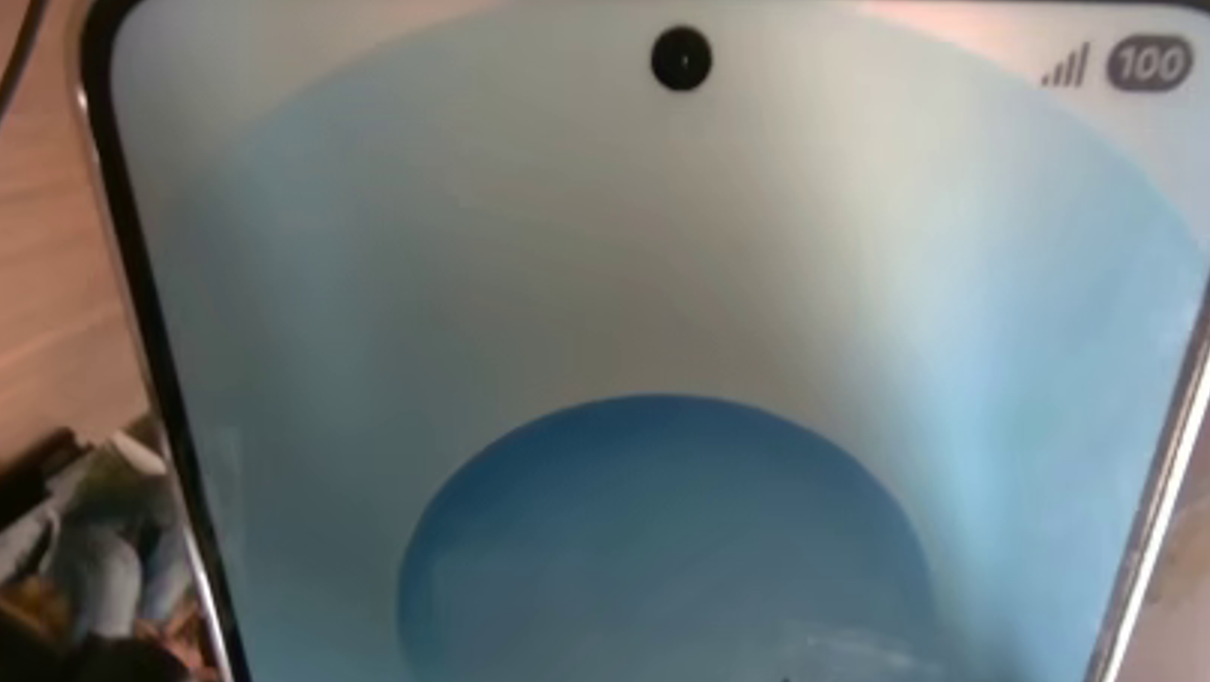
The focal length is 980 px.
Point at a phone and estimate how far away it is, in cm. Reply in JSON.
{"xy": [686, 274], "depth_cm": 6.3}
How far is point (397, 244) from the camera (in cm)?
6.2
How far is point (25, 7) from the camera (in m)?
0.278
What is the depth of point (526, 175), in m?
0.060
